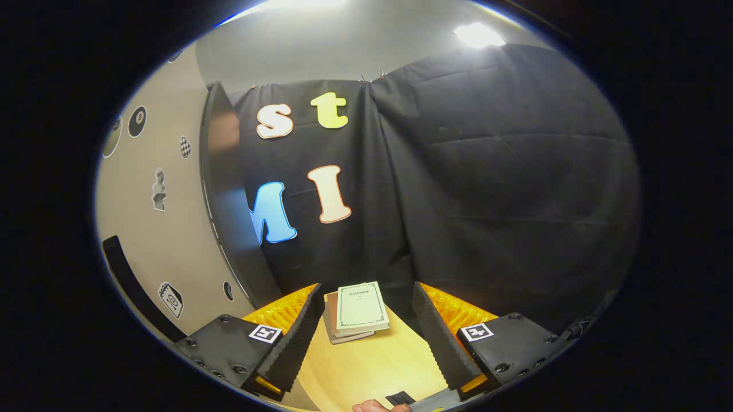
(1) Point (353, 318) closer than 20cm to the lens? Return a boolean.
Solution: False
(2) Point (217, 188) closer than 60cm to the lens? Return a boolean.
Solution: True
(3) Point (287, 177) closer than 200cm to the lens? Return a boolean.
Solution: True
(4) Point (402, 265) closer than 200cm to the lens? Return a boolean.
Solution: True
(5) Point (299, 130) closer than 40cm to the lens? Return a boolean.
Solution: False
(6) Point (387, 260) closer than 210cm to the lens? Return a boolean.
Solution: True
(7) Please report the distance between the lens and point (485, 159). Report lengths in centimetres.
Solution: About 55.1cm.
